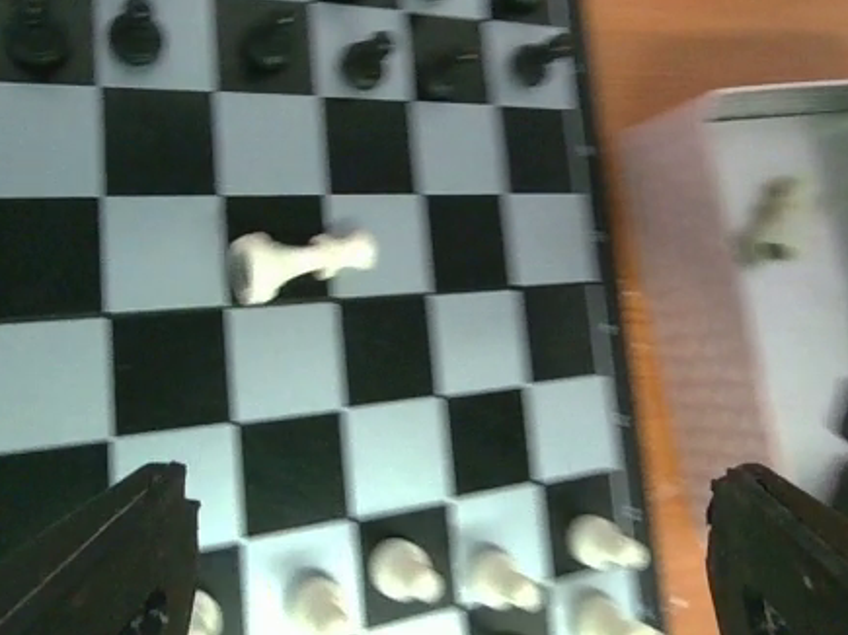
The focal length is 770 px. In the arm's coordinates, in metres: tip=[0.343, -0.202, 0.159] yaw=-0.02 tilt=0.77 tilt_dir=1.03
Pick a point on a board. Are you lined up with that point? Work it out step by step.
Board: pixel (41, 336)
Spot straight below the gripper: (248, 455)
Error right in the picture ≈ -0.055 m
Error up in the picture ≈ 0.030 m
Picture right, in the arm's axes = (cos(yaw), sin(yaw)) = (cos(-0.02), sin(-0.02)) = (1.000, -0.020)
Picture up, in the arm's axes = (-sin(yaw), cos(yaw)) = (0.020, 1.000)
Move = error right × picture right + error up × picture up = -0.055 × (1.000, -0.020) + 0.030 × (0.020, 1.000) = (-0.054, 0.031) m
New position = tip + move = (0.343, -0.202) + (-0.054, 0.031) = (0.289, -0.171) m
Length of the move = √((-0.054)² + 0.031²) = 0.062 m
Lined up (within 0.02 m)? 0.062 ≥ 0.02, so no
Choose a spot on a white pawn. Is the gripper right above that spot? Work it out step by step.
White pawn: pixel (599, 546)
Spot straight below the gripper: (248, 455)
Error right in the picture ≈ 0.111 m
Error up in the picture ≈ -0.031 m
Picture right, in the arm's axes = (cos(yaw), sin(yaw)) = (cos(-0.02), sin(-0.02)) = (1.000, -0.020)
Picture up, in the arm's axes = (-sin(yaw), cos(yaw)) = (0.020, 1.000)
Move = error right × picture right + error up × picture up = 0.111 × (1.000, -0.020) + (-0.031) × (0.020, 1.000) = (0.110, -0.033) m
New position = tip + move = (0.343, -0.202) + (0.110, -0.033) = (0.453, -0.235) m
Length of the move = √(0.110² + (-0.033)²) = 0.115 m
Lined up (within 0.02 m)? 0.115 ≥ 0.02, so no
